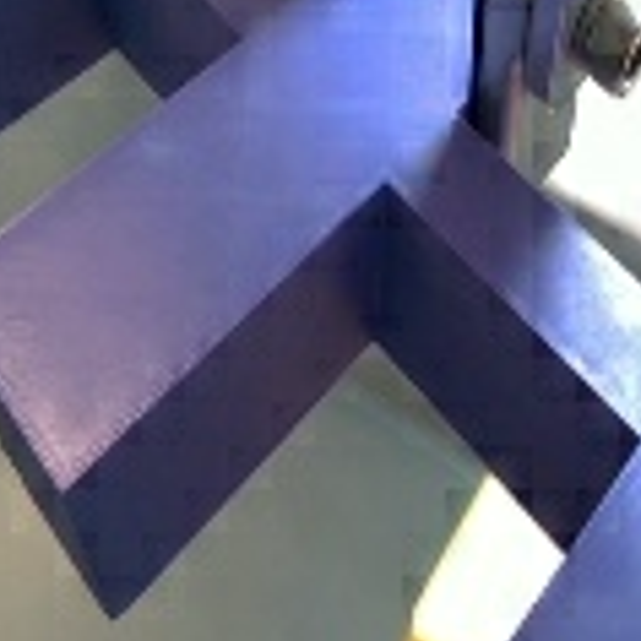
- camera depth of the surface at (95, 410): 10.1 cm
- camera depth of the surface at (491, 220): 11.4 cm
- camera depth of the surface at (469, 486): 53.2 cm
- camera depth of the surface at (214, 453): 11.5 cm
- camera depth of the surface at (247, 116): 12.2 cm
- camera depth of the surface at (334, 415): 54.1 cm
